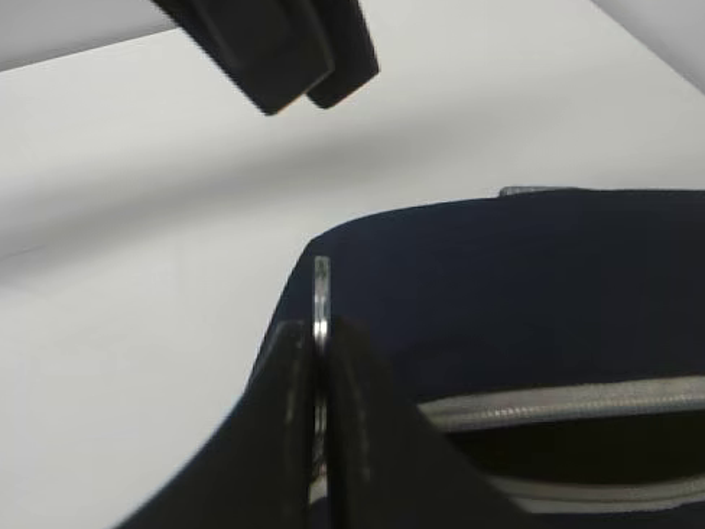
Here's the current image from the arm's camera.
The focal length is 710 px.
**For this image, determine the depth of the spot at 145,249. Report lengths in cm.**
51 centimeters.

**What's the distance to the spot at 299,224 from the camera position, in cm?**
52 centimeters.

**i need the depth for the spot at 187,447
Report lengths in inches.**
16 inches.

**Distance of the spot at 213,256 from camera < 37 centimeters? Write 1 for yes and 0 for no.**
0

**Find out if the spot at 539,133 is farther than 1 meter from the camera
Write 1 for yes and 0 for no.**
0

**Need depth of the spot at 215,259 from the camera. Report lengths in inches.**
20 inches.

